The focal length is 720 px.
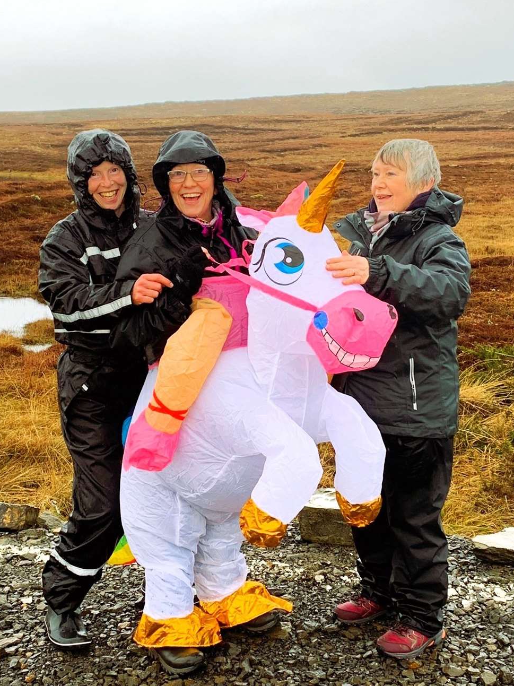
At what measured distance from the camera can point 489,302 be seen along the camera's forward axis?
11188 mm

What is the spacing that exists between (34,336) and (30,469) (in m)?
5.51

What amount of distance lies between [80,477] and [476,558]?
8.54ft

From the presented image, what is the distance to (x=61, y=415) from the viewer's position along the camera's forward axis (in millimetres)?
3451

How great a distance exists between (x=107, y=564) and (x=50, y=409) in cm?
357

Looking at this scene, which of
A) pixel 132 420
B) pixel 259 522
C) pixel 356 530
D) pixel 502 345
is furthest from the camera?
pixel 502 345

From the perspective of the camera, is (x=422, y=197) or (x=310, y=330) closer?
(x=310, y=330)

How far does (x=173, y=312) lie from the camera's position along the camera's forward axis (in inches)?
109

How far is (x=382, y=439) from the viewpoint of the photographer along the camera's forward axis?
10.4 ft

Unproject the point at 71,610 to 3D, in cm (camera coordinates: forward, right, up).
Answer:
(355, -92, -132)

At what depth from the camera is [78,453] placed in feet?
11.0

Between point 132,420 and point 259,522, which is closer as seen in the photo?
point 259,522

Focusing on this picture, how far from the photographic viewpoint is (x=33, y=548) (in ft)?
15.8

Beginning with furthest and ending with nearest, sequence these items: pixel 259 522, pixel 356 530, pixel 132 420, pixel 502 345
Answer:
1. pixel 502 345
2. pixel 356 530
3. pixel 132 420
4. pixel 259 522

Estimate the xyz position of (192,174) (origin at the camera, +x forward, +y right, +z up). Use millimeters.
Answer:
(2980, -266, 691)

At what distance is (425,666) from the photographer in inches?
132

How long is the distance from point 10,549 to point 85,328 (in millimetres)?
2385

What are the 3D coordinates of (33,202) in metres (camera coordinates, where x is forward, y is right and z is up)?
(23.77, -7.33, 4.61)

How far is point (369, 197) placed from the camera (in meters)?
24.0

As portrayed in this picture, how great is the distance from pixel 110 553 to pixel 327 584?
139 centimetres

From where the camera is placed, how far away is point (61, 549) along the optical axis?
3421mm

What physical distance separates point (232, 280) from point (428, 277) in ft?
2.56
